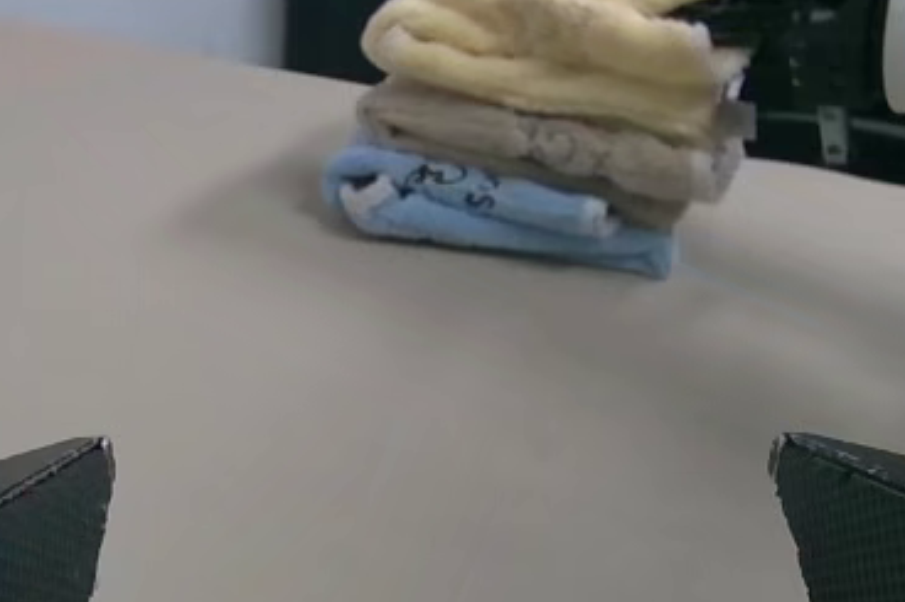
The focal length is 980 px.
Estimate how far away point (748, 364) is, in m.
0.371
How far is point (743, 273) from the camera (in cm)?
45.3
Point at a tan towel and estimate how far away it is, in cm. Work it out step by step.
Location: (566, 153)
Edges: (358, 113), (731, 178)
Apparent size = √((731 - 358)² + (178 - 113)²) = 379 px
Actual size ≈ 17.0 cm
Distance = focal length · actual size / apparent size = 980 · 17.0 / 379 = 44.0 cm
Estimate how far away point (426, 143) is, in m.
0.445
